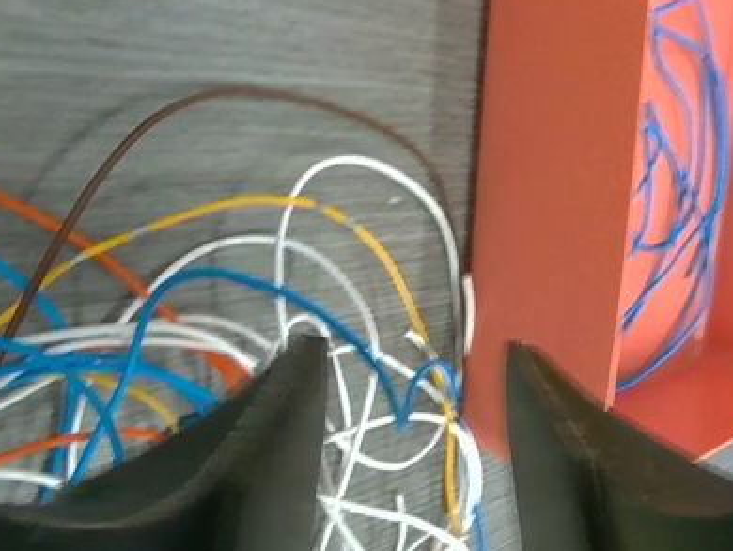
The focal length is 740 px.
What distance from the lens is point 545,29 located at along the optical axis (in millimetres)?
206

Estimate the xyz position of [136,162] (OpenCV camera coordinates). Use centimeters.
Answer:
(-5.1, -2.5, 16.8)

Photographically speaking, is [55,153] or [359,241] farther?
[359,241]

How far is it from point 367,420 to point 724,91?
0.23 m

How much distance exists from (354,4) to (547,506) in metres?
0.15

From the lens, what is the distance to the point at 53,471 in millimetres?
164

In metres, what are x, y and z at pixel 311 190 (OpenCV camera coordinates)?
(-0.014, -0.023, 0.198)

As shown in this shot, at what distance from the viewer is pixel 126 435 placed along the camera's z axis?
172mm

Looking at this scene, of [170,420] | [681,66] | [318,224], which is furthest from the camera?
[681,66]

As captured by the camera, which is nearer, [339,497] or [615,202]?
[615,202]

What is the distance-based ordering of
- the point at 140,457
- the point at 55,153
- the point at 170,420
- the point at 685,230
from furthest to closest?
the point at 685,230, the point at 170,420, the point at 55,153, the point at 140,457

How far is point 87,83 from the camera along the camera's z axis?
158 mm

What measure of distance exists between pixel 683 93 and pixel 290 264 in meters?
0.20

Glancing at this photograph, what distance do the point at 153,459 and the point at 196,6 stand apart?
11.7 centimetres

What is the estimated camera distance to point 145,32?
16.3cm

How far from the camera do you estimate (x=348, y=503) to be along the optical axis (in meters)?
0.22

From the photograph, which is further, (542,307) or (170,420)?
(542,307)

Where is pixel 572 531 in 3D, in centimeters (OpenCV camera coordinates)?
(2.2, 2.7, 7.8)

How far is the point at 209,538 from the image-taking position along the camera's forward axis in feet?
0.22

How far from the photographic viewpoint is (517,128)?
218 mm

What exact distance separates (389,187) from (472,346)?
0.06m

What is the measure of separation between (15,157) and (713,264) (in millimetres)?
313

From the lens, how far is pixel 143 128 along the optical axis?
0.514 feet
